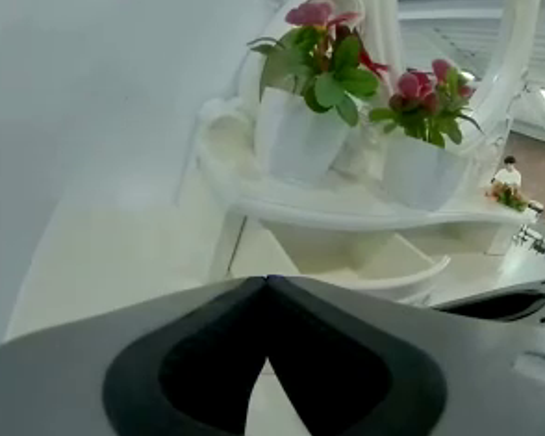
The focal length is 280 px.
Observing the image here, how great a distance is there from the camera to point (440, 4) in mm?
2205

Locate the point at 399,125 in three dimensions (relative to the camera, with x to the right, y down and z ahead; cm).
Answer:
(14.1, -9.6, 27.9)

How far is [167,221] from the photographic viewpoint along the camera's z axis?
0.929 feet

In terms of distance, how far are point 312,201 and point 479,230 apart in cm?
47.9

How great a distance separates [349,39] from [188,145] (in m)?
0.198

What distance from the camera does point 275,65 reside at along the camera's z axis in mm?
192

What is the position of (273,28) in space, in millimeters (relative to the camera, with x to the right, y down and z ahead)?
(1, -191, 241)

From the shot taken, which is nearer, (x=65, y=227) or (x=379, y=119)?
(x=65, y=227)

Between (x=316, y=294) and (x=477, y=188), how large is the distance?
2.122ft

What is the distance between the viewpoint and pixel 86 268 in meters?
0.196

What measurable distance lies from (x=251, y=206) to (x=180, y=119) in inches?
6.08

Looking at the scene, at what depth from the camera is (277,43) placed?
0.195 m

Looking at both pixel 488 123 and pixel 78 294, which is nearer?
pixel 78 294

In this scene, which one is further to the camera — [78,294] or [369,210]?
[369,210]

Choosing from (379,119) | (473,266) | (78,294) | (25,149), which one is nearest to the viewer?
(78,294)

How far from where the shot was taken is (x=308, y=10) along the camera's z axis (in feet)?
0.531

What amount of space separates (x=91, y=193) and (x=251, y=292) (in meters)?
0.243

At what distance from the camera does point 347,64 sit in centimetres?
16.2

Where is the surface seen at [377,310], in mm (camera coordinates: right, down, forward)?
(32, 30, 86)

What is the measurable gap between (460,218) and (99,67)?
0.455m

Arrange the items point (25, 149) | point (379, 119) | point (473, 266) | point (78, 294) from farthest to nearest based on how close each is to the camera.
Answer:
point (473, 266)
point (379, 119)
point (25, 149)
point (78, 294)

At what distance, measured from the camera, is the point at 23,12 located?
0.486 feet

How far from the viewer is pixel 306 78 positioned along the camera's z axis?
0.569 ft
